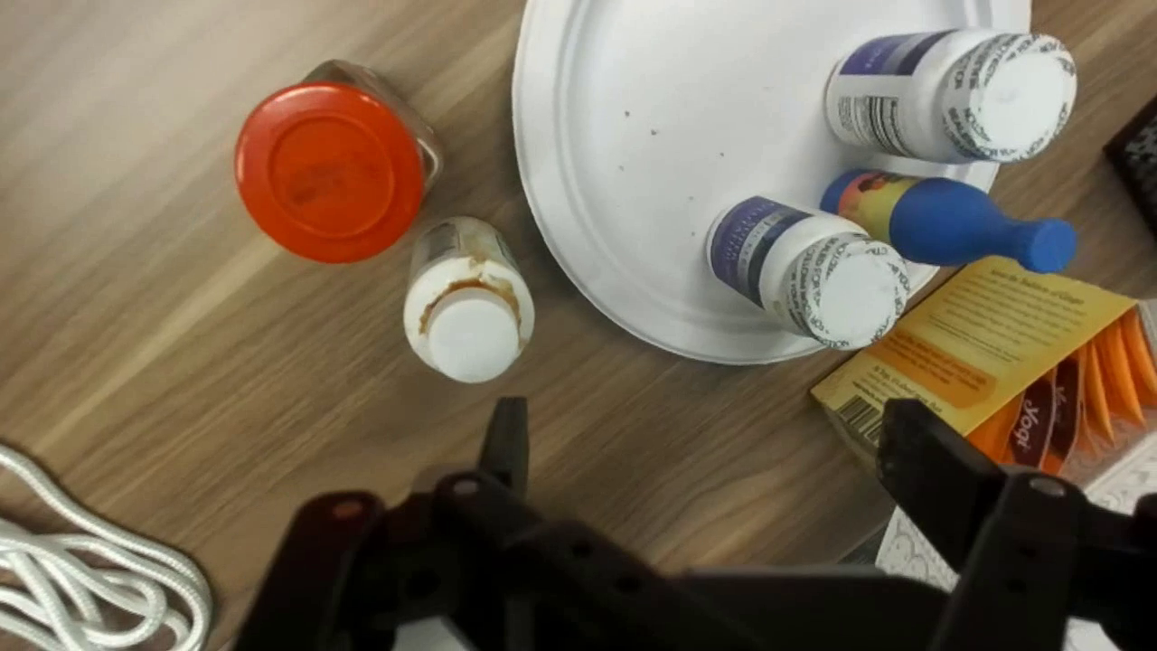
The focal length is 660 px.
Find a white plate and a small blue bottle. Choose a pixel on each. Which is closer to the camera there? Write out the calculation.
White plate: at (669, 87), depth ~ 27.3 cm
Small blue bottle: at (929, 215), depth ~ 23.8 cm
Comparison: 23.8 < 27.3
Closer: small blue bottle
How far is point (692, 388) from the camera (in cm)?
32.5
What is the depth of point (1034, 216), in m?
0.330
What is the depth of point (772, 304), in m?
0.247
